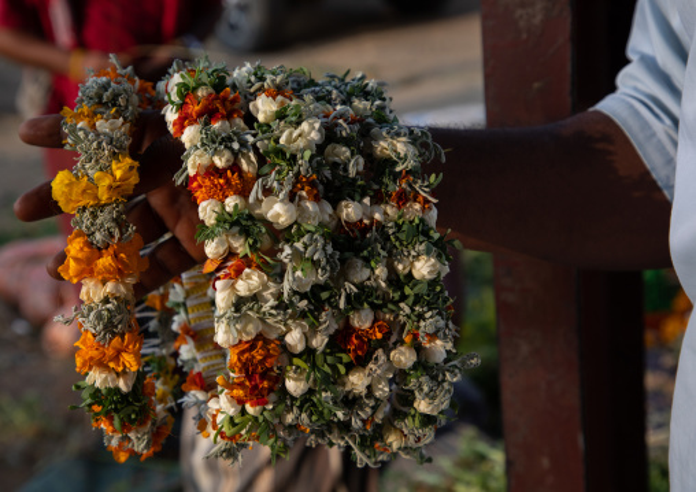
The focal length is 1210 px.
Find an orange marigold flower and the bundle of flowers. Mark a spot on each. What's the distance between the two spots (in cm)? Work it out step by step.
Orange marigold flower: at (102, 259), depth ≈ 104.3 cm
Bundle of flowers: at (314, 263), depth ≈ 101.4 cm
Offset in the image plane ≈ 18.4 cm
Depth offset = 104.3 − 101.4 = 2.9 cm
Total distance = √(offset in the image plane² + depth offset²) = √(18.4² + 2.9²) = 18.6 cm
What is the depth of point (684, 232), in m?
1.013
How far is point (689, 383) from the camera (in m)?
1.020
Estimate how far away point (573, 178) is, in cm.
118.1
